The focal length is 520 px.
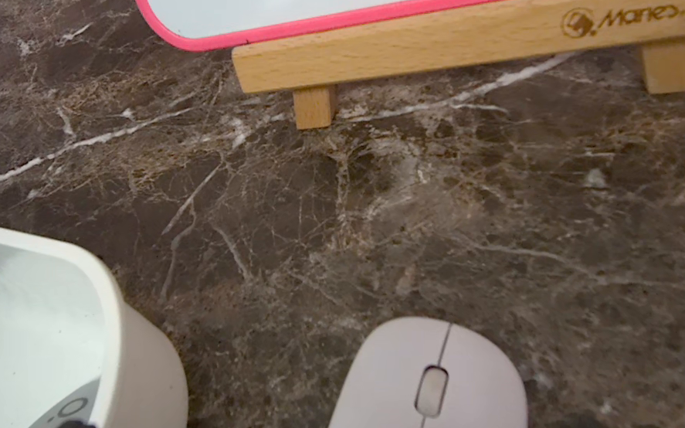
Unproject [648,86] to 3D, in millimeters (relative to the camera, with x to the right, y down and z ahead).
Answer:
(125, -50, 215)

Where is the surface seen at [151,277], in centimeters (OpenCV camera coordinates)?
(-9.4, 2.8, 25.4)

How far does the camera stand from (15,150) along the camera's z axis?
33.4cm

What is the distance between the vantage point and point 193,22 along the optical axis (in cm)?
23.3

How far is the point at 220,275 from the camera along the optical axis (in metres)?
0.242

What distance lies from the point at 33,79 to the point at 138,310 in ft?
0.739

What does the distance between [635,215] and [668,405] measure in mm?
62

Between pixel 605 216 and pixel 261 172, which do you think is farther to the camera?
pixel 261 172

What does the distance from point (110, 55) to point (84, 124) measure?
5.8 centimetres

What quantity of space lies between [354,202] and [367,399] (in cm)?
8.9

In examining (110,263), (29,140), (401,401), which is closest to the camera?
(401,401)

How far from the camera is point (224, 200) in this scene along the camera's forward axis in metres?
0.262

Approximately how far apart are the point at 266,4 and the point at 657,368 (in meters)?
0.193

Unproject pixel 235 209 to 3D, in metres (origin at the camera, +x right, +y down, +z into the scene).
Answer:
(-0.054, -0.003, 0.257)

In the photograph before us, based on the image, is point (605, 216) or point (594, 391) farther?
point (605, 216)

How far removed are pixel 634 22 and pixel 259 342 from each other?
7.11 inches

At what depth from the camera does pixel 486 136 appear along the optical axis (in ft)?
0.767

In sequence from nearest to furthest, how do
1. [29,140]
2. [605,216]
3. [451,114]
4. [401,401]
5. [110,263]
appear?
1. [401,401]
2. [605,216]
3. [451,114]
4. [110,263]
5. [29,140]

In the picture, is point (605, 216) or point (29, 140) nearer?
point (605, 216)

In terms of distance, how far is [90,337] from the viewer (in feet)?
0.806

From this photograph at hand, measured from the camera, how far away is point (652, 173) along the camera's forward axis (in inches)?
8.09

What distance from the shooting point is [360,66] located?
0.682 ft

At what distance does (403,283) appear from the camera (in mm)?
216
